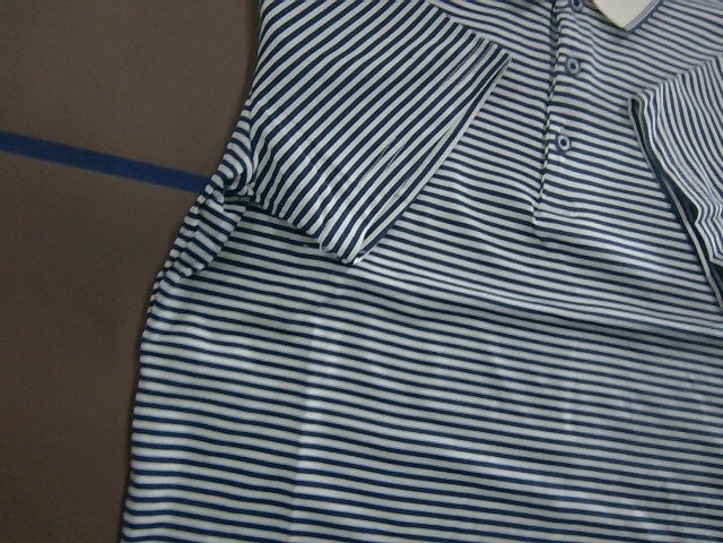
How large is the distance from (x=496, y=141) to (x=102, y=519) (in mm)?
289

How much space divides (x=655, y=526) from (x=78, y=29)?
42.1 cm

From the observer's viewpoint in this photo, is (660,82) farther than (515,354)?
Yes

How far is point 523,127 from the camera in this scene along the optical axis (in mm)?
321

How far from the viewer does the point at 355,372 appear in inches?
11.02

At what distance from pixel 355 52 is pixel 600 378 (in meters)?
0.238

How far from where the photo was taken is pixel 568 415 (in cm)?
30.5

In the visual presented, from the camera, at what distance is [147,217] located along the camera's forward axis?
265mm

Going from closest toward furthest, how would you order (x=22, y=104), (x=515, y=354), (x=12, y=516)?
(x=12, y=516) → (x=22, y=104) → (x=515, y=354)

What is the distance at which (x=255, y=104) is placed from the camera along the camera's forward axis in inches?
10.97

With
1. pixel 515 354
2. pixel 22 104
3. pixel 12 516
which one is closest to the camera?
pixel 12 516

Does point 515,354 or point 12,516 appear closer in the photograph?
point 12,516

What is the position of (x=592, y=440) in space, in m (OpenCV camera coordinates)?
(0.134, 0.097, 0.306)

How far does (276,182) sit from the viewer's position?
0.272 meters

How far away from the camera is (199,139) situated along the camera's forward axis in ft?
0.906

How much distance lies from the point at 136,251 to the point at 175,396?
2.92 inches

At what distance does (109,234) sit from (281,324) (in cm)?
9.6

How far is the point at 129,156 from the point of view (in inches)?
10.48

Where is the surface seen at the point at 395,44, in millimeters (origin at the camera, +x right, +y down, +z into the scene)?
(20, -134, 306)

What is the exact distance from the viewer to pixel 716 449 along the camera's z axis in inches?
12.73

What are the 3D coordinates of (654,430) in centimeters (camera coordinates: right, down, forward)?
(17.7, 9.4, 31.7)

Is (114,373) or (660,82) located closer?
(114,373)
